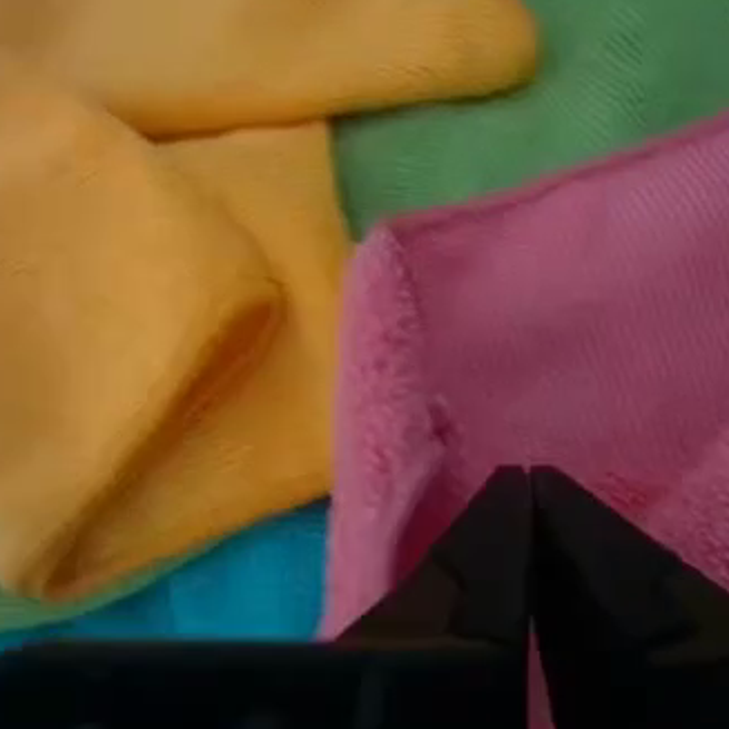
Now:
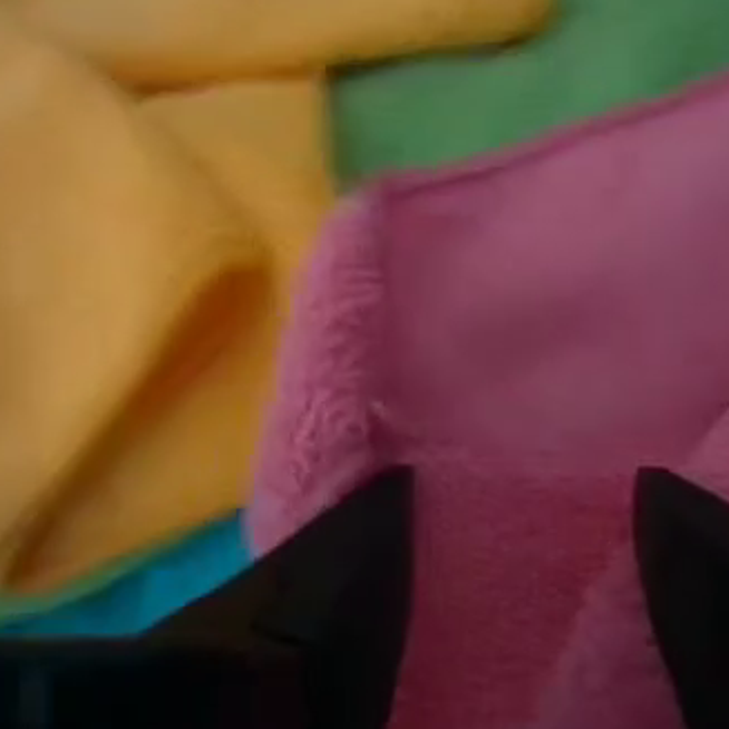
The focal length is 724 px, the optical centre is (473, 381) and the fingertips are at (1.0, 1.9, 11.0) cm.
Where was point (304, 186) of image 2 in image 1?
[316, 225]
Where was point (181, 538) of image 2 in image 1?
[205, 546]
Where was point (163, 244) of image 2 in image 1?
[192, 276]
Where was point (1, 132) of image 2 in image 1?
[34, 176]
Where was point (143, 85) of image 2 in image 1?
[161, 134]
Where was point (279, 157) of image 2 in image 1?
[292, 199]
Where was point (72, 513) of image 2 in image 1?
[104, 525]
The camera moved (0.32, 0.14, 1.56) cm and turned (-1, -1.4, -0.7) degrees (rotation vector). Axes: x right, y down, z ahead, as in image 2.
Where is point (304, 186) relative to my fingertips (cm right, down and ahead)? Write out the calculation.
Match in image 1: (316, 225)
Lens distortion: small
Without the rotation = (316, 225) rotated by (1, 1.4, 0.7) degrees = (336, 211)
Disparity in x = 336 − 304 = 32 px
Pixels from centre = 336 − 473 = -137 px
Depth = (focal length × move right − pixels from centre × move ahead) ÷ disparity = (724 × 0.32 − (-137) × 1.56) ÷ 32 = (231.68 − (-213.72)) ÷ 32 = 445.4 ÷ 32 = 13.9 cm
Right of the camera = (x − centre x) × depth ÷ focal length = (304 − 473) × 13.9 ÷ 724 = -3.2 cm
Down from the camera = (y − centre y) × depth ÷ focal length = (186 − 381) × 13.9 ÷ 724 = -3.7 cm
From the fingertips = (right, down, depth) − fingertips = (-3.2, -3.7, 13.9) − (1.0, 1.9, 11.0) = (-4.2, -5.6, 2.9) cm
Is that point where the fingertips would close? no
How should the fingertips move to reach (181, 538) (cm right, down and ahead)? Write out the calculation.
Match in image 1: (205, 546)
Lens distortion: small
Without the rotation = (205, 546) rotated by (1, 1.4, 0.7) degrees = (224, 528)
Disparity in x = 224 − 181 = 43 px
Pixels from centre = 224 − 473 = -249 px
Depth = (focal length × move right − pixels from centre × move ahead) ÷ disparity = (724 × 0.32 − (-249) × 1.56) ÷ 43 = (231.68 − (-388.44)) ÷ 43 = 620.12 ÷ 43 = 14.4 cm
Right of the camera = (x − centre x) × depth ÷ focal length = (181 − 473) × 14.4 ÷ 724 = -5.8 cm
Down from the camera = (y − centre y) × depth ÷ focal length = (538 − 381) × 14.4 ÷ 724 = 3.1 cm
From the fingertips = (right, down, depth) − fingertips = (-5.8, 3.1, 14.4) − (1.0, 1.9, 11.0) = (-6.8, 1.2, 3.4) cm
Is that point where the fingertips would close? no
